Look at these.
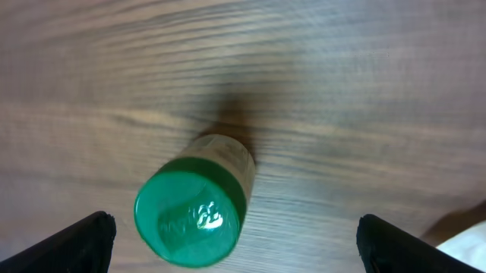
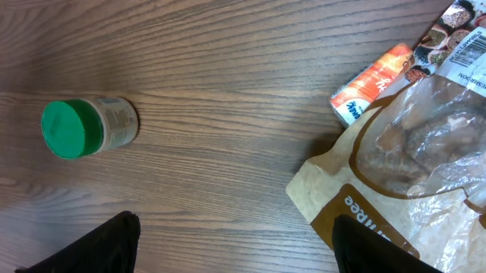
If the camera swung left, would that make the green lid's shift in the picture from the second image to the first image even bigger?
Yes.

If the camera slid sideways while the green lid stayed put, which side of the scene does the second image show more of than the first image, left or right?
Right.

